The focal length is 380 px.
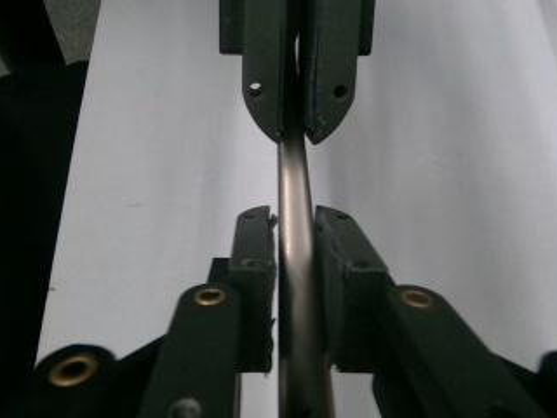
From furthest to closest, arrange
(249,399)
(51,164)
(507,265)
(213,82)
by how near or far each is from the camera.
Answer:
(51,164)
(213,82)
(507,265)
(249,399)

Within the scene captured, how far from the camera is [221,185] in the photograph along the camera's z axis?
163 millimetres

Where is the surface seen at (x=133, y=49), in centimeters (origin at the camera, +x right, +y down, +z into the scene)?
(-7.4, -8.1, 18.8)

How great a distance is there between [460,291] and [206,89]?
0.142m

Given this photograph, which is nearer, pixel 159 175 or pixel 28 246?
pixel 159 175

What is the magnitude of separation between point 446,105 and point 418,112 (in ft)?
0.047

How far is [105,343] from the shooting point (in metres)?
0.136

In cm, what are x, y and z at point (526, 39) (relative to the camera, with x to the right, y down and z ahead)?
(12.7, -8.7, 20.2)

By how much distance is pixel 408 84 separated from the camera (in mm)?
188

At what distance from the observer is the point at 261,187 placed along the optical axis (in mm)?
163

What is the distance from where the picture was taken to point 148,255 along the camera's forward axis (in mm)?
150

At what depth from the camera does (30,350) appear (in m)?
0.183

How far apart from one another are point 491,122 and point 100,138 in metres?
0.181

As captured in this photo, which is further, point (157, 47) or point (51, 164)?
point (51, 164)

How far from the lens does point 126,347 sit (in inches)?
5.37

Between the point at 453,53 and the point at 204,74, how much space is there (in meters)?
0.126

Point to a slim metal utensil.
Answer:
[295, 227]

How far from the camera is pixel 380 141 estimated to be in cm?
17.5
